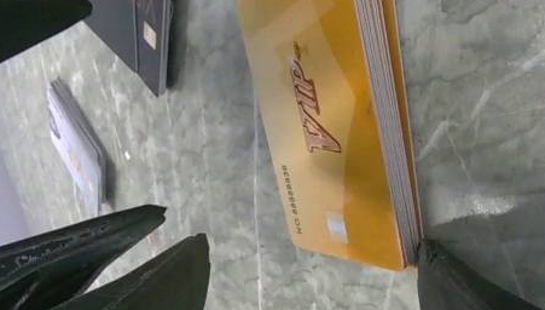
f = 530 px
Q1. What's the z-distance of point 468,34 from the camera? No need to be exact.
A1. around 12 centimeters

Q2. Straight-line distance, point 384,128 to point 254,138? No need to be exact.
A2. around 8 centimeters

Q3. Please tell me the depth of point 384,128 as seen from the camera. No need to be exact.
A3. around 14 centimeters

Q4. How far does the camera sit from point 538,1? No need to be exact.
A4. around 10 centimeters

Q5. Depth check: is point 174,200 in front of point 254,138 from the camera's point of view?
A5. no

Q6. Distance of point 33,127 from the lens? No need to be exact.
A6. around 54 centimeters

Q7. Find the depth of point 140,197. No need to be exact.
A7. around 34 centimeters

Q8. What is the distance between point 468,34 and point 174,200, measured point to point? No need to be exact.
A8. around 21 centimeters

